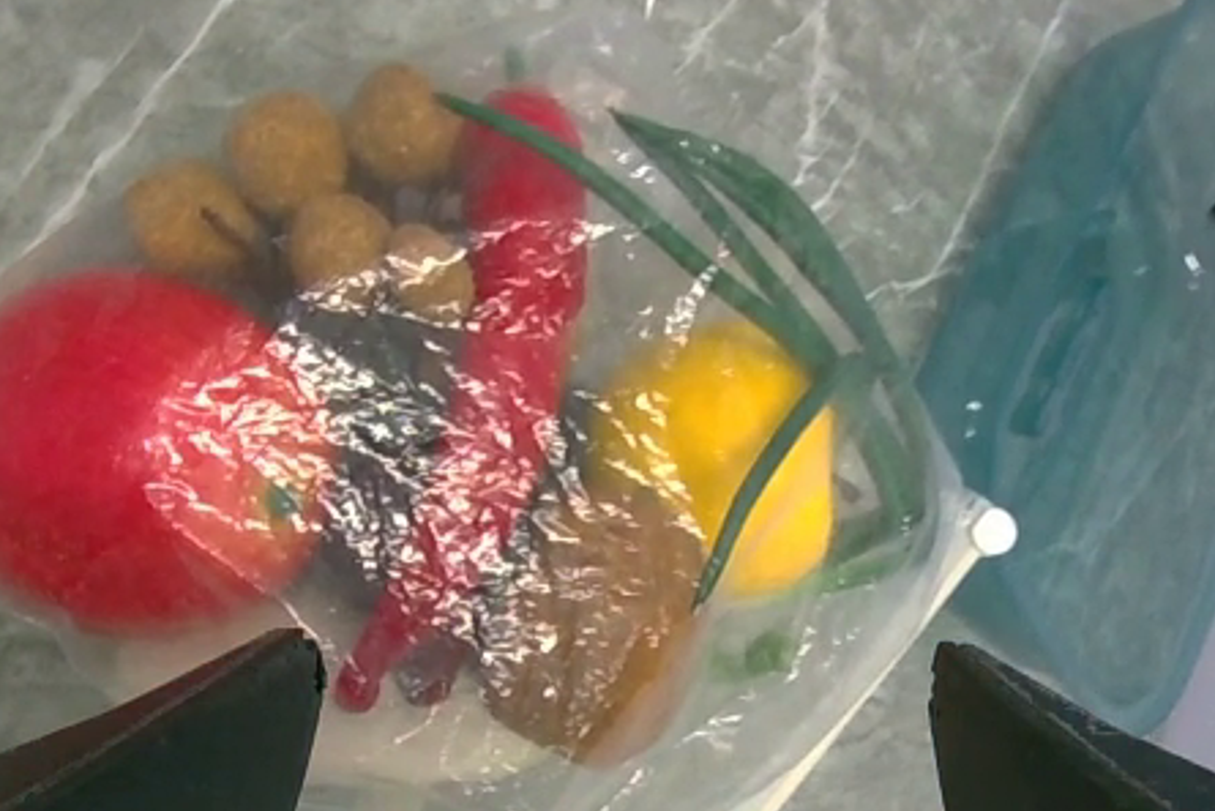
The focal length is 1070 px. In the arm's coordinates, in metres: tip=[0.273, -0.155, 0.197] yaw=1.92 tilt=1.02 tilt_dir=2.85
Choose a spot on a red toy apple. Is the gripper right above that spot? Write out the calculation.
Red toy apple: pixel (118, 440)
Where the gripper would land: (297, 574)
Error right in the image: about -0.030 m
Error up in the image: about 0.028 m
Image right, in the arm's axes = (cos(yaw), sin(yaw)) = (cos(1.92), sin(1.92)) = (-0.342, 0.940)
Image up, in the arm's axes = (-sin(yaw), cos(yaw)) = (-0.940, -0.342)
Move = error right * image right + error up * image up = -0.030 * (-0.342, 0.940) + 0.028 * (-0.940, -0.342) = (-0.016, -0.038) m
Target = tip + move = (0.273, -0.155) + (-0.016, -0.038) = (0.257, -0.193) m
Length of the move = sqrt((-0.016)^2 + (-0.038)^2) = 0.041 m
Lined up (within 0.02 m)? 0.041 >= 0.02, so no
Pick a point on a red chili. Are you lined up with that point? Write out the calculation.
Red chili: pixel (520, 200)
Where the gripper would land: (297, 574)
Error right in the image: about 0.053 m
Error up in the image: about 0.082 m
Image right, in the arm's axes = (cos(yaw), sin(yaw)) = (cos(1.92), sin(1.92)) = (-0.342, 0.940)
Image up, in the arm's axes = (-sin(yaw), cos(yaw)) = (-0.940, -0.342)
Move = error right * image right + error up * image up = 0.053 * (-0.342, 0.940) + 0.082 * (-0.940, -0.342) = (-0.095, 0.022) m
Target = tip + move = (0.273, -0.155) + (-0.095, 0.022) = (0.178, -0.133) m
Length of the move = sqrt((-0.095)^2 + 0.022^2) = 0.098 m
Lined up (within 0.02 m)? 0.098 >= 0.02, so no
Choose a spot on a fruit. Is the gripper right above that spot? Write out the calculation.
Fruit: pixel (689, 413)
Where the gripper would land: (297, 574)
Error right in the image: about 0.092 m
Error up in the image: about 0.034 m
Image right, in the arm's axes = (cos(yaw), sin(yaw)) = (cos(1.92), sin(1.92)) = (-0.342, 0.940)
Image up, in the arm's axes = (-sin(yaw), cos(yaw)) = (-0.940, -0.342)
Move = error right * image right + error up * image up = 0.092 * (-0.342, 0.940) + 0.034 * (-0.940, -0.342) = (-0.063, 0.075) m
Target = tip + move = (0.273, -0.155) + (-0.063, 0.075) = (0.210, -0.080) m
Length of the move = sqrt((-0.063)^2 + 0.075^2) = 0.098 m
Lined up (within 0.02 m)? 0.098 >= 0.02, so no
